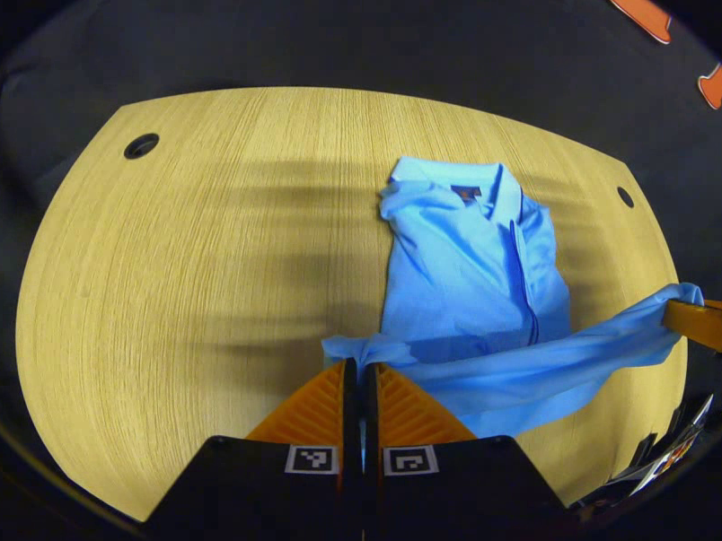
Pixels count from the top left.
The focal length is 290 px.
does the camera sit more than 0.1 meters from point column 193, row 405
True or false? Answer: true
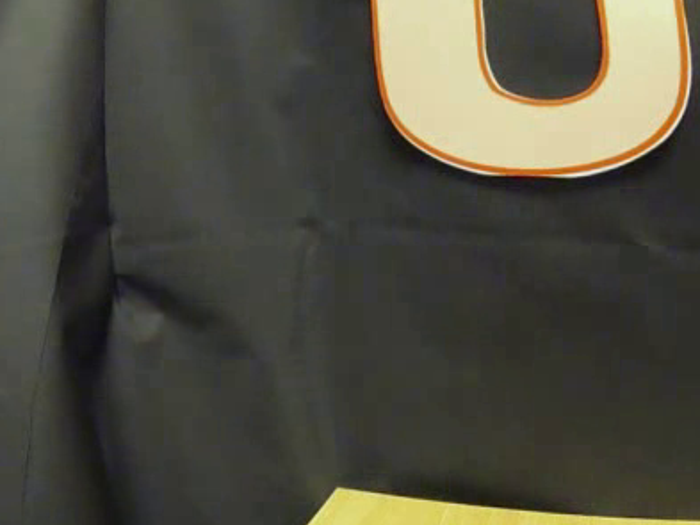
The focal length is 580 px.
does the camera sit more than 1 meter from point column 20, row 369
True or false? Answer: false
